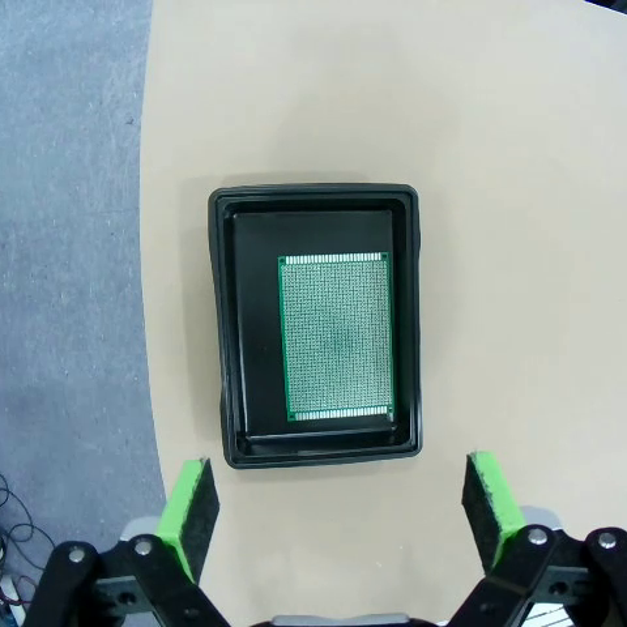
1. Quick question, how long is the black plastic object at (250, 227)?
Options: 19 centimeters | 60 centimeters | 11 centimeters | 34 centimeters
19 centimeters
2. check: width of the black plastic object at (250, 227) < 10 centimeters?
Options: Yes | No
No
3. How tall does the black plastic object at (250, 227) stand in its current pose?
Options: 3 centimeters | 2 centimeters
3 centimeters
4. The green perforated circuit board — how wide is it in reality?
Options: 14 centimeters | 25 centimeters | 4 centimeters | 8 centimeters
8 centimeters
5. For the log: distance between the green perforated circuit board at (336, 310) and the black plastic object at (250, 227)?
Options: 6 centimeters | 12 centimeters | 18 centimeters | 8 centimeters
8 centimeters
